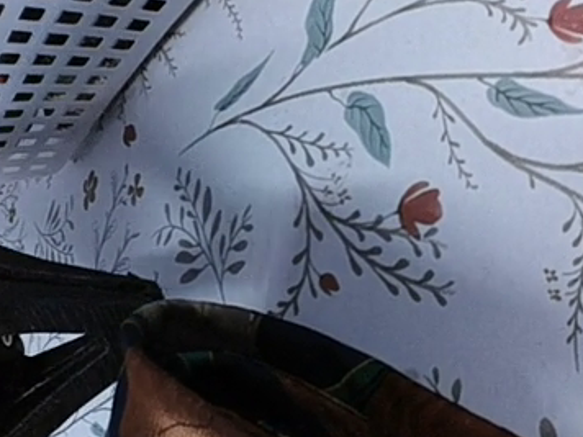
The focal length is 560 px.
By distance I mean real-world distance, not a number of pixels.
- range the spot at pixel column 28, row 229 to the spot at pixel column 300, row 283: 22.7 centimeters
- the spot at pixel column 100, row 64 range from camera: 19.7 centimeters
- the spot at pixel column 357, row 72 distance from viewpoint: 14.0 centimeters
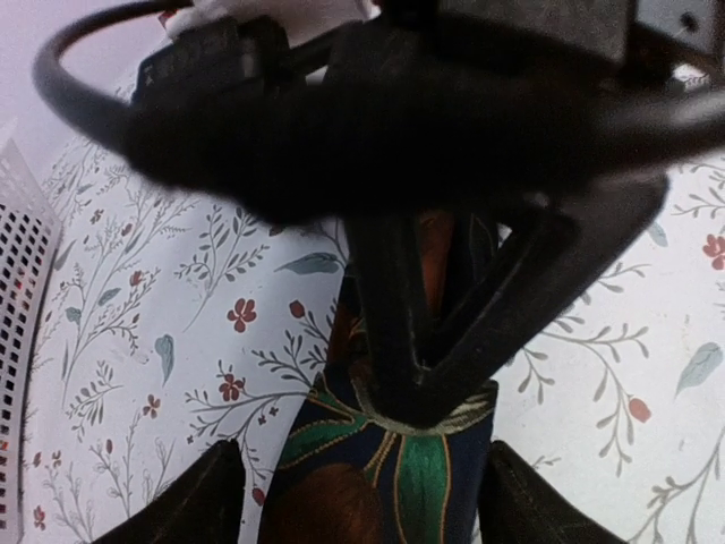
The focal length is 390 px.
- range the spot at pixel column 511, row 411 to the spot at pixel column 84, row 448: 21.9 centimeters
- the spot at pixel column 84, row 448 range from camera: 16.4 centimeters
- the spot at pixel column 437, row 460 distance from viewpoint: 9.1 centimeters
